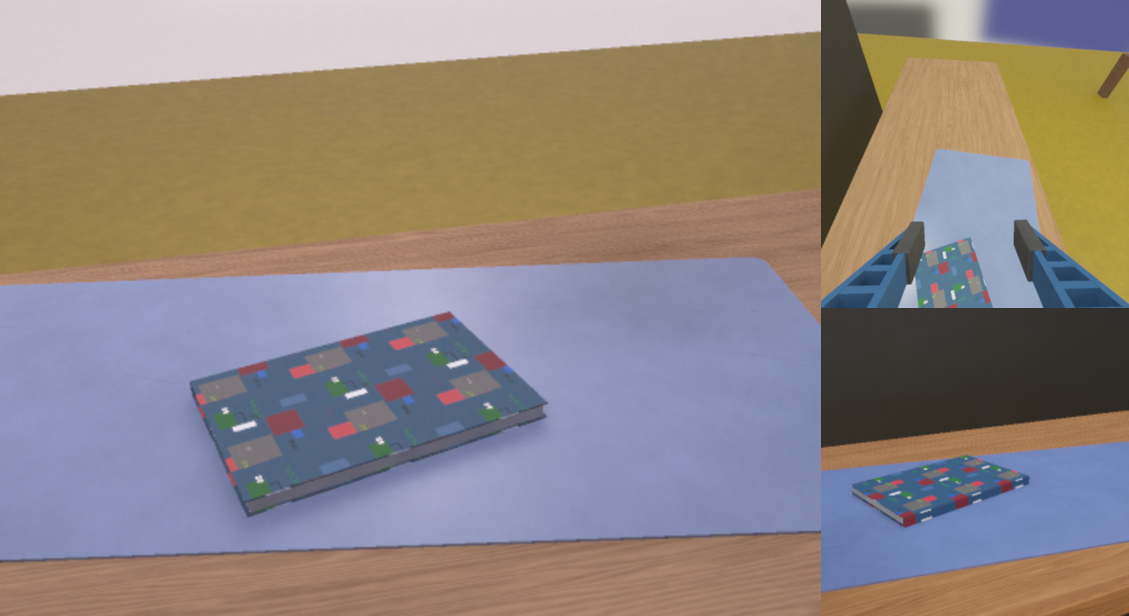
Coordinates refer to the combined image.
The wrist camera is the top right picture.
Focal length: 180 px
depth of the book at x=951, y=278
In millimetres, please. about 342 millimetres
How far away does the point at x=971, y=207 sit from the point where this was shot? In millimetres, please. about 452 millimetres
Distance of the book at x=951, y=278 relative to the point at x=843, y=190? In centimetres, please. about 75.0 centimetres
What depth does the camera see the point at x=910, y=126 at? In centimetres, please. about 63.4 centimetres
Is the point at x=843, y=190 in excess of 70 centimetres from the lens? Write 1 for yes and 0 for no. 1
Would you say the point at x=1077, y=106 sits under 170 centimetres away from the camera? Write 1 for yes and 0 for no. 0
